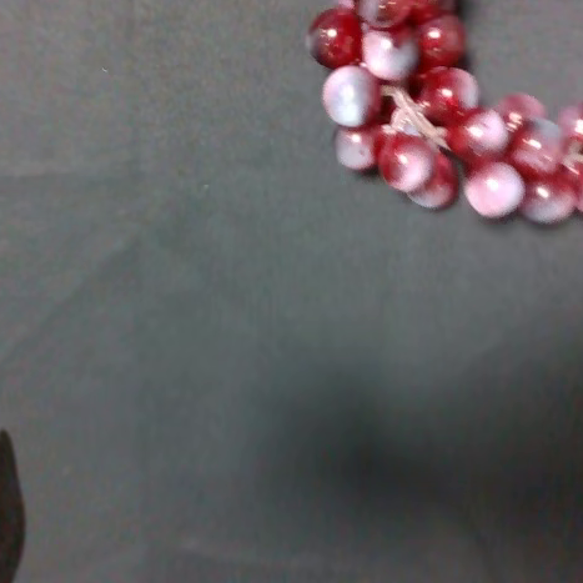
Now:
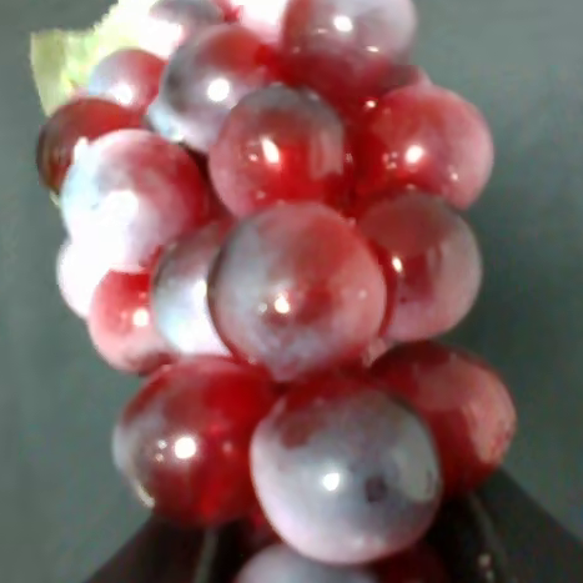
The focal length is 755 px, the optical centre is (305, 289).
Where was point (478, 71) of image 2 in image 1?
out of view
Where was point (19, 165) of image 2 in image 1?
out of view
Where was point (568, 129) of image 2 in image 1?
out of view
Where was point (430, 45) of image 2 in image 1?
out of view
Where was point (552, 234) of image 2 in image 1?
out of view
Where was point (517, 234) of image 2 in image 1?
out of view
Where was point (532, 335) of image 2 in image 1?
out of view
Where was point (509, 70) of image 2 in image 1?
out of view
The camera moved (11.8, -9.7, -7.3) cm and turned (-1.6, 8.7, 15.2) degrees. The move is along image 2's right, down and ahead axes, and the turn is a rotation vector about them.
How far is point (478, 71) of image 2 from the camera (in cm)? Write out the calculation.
In image 1: out of view, so can't triangulate
Depth by eye ≈ 39.1 cm
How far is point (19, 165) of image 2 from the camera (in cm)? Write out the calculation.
In image 1: out of view, so can't triangulate
Depth by eye ≈ 33.8 cm
